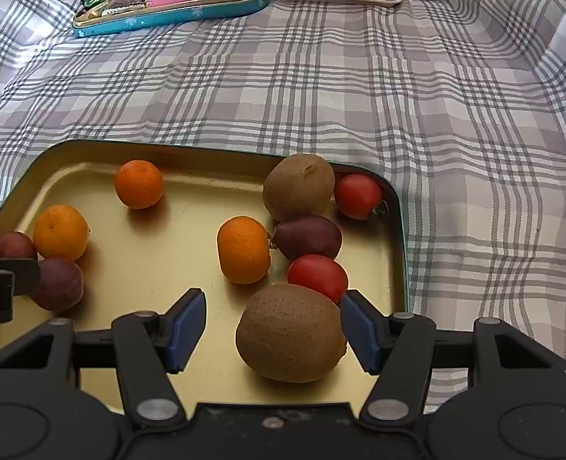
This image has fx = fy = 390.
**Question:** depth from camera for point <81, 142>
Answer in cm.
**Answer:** 31.0 centimetres

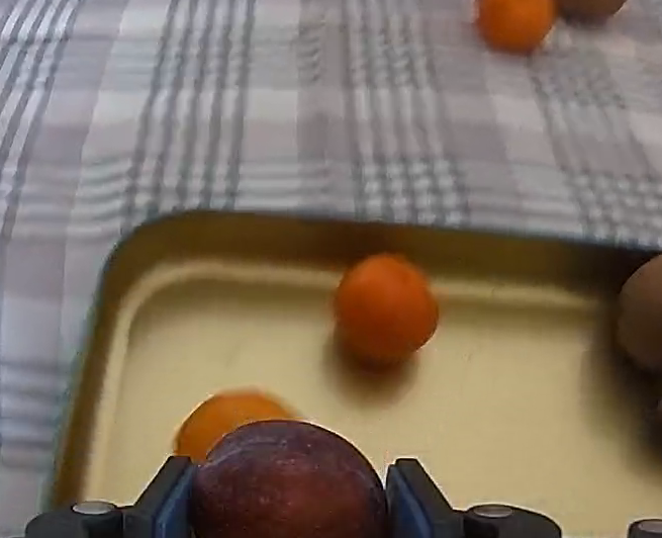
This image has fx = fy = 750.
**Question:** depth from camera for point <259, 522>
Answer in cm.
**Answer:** 12.5 centimetres

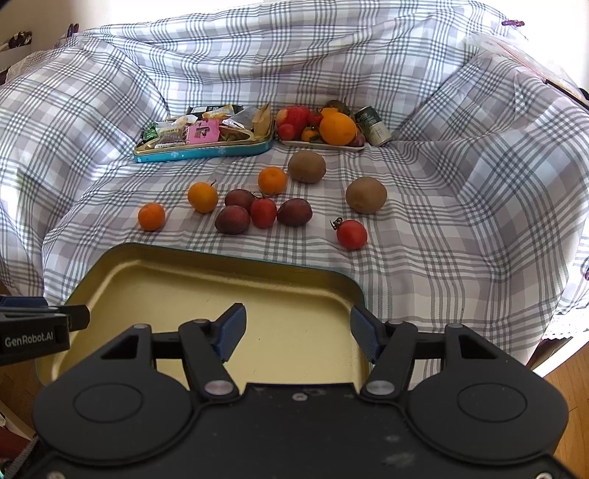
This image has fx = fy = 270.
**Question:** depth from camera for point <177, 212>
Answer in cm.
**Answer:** 36.8 centimetres

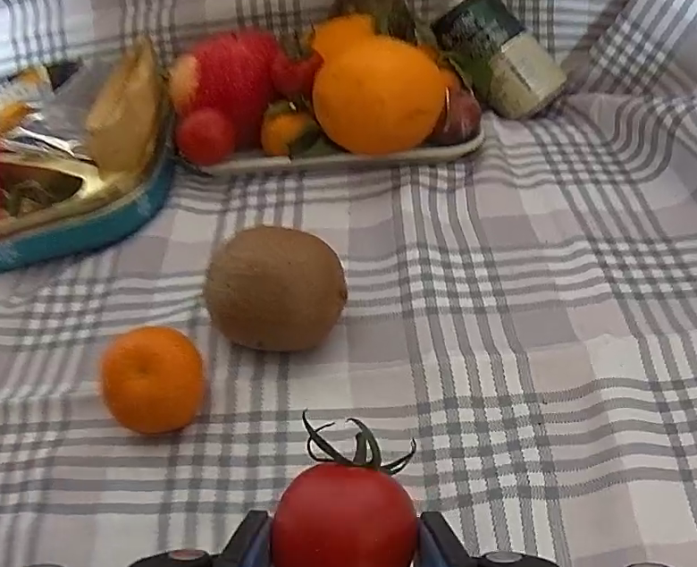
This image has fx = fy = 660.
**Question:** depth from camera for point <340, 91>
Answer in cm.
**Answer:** 35.3 centimetres

